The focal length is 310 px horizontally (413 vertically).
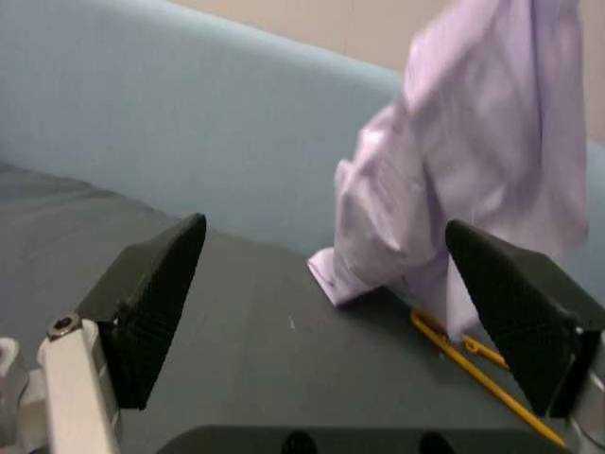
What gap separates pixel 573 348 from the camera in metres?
0.073

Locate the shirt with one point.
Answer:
(473, 170)

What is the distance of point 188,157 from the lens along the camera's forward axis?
741mm

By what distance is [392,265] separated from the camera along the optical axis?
0.472 m

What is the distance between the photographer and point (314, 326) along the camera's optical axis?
543mm

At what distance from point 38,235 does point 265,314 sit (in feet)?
1.434

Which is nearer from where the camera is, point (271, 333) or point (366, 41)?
point (271, 333)

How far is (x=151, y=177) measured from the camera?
2.504ft

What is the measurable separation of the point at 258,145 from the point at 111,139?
36.5 cm

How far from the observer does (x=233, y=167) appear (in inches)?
29.08

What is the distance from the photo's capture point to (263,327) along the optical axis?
515mm

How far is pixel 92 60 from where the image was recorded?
2.293 feet

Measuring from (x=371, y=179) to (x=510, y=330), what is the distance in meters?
0.364

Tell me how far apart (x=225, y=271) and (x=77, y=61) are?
1.674ft

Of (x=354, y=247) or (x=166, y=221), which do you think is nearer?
(x=354, y=247)

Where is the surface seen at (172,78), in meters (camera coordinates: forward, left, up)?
(0.696, 0.287, 0.256)

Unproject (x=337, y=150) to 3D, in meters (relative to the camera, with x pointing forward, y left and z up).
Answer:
(0.708, -0.088, 0.135)

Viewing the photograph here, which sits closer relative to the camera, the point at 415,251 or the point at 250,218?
the point at 415,251
